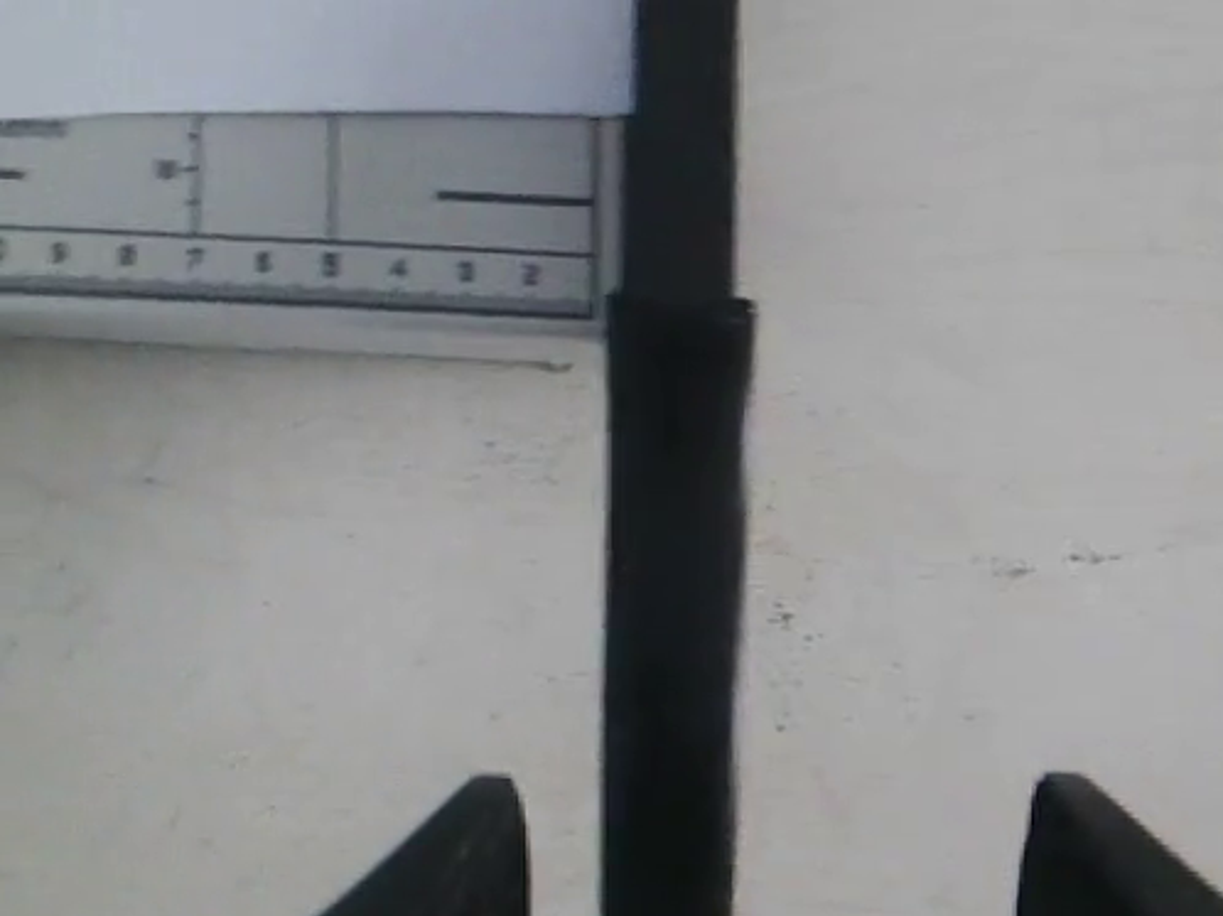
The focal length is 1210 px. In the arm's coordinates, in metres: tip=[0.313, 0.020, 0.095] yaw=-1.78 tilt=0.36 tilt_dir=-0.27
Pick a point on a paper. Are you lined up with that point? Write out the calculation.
Paper: at (74, 55)
Where the gripper would land: (753, 709)
Error right in the image ≈ -0.106 m
Error up in the image ≈ 0.103 m
Image right, in the arm's axes = (cos(yaw), sin(yaw)) = (cos(-1.78), sin(-1.78)) = (-0.208, -0.978)
Image up, in the arm's axes = (-sin(yaw), cos(yaw)) = (0.978, -0.208)
Move = error right × image right + error up × image up = -0.106 × (-0.208, -0.978) + 0.103 × (0.978, -0.208) = (0.123, 0.082) m
New position = tip + move = (0.313, 0.020) + (0.123, 0.082) = (0.436, 0.102) m
Length of the move = √(0.123² + 0.082²) = 0.148 m
Lined up (within 0.02 m)? 0.148 ≥ 0.02, so no
